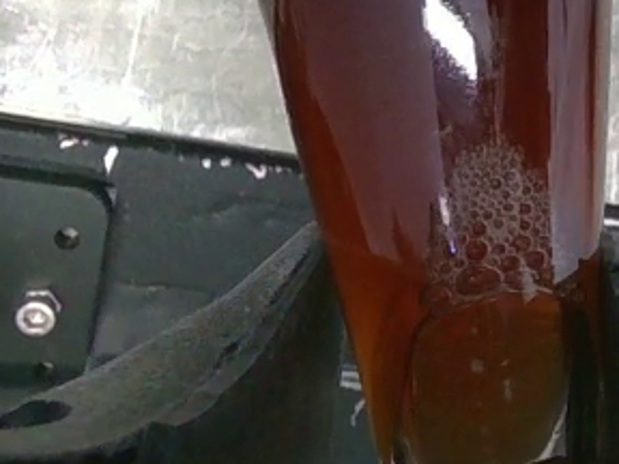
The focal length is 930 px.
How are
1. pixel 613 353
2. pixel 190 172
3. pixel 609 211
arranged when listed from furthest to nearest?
pixel 609 211, pixel 190 172, pixel 613 353

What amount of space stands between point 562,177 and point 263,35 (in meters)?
0.163

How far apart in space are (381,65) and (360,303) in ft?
0.101

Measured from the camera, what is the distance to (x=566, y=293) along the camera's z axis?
0.117 metres

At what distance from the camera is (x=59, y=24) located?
25.8 cm

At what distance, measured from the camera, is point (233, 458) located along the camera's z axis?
3.67 inches

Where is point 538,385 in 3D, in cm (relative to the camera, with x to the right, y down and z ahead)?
(2.9, 1.9, 11.6)

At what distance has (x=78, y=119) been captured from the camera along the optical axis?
26.8 cm

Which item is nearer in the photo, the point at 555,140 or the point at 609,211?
the point at 555,140

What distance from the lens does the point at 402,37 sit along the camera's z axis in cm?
11.2

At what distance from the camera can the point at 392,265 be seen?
11.8cm

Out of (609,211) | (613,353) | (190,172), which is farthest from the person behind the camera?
(609,211)

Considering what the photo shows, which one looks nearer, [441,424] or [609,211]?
[441,424]

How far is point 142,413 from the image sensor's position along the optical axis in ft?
0.267

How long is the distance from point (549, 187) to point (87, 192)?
7.17 inches

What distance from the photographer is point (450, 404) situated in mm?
117

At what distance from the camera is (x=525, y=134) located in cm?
11.2

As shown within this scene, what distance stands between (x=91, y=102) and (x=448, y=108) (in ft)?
0.567

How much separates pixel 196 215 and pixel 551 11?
0.181 m

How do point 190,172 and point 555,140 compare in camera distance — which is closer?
point 555,140

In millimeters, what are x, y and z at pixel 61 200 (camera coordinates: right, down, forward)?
(-65, -9, 271)

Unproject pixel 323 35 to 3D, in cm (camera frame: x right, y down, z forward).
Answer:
(0.2, -2.5, 12.0)

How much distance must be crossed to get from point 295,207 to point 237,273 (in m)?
0.026
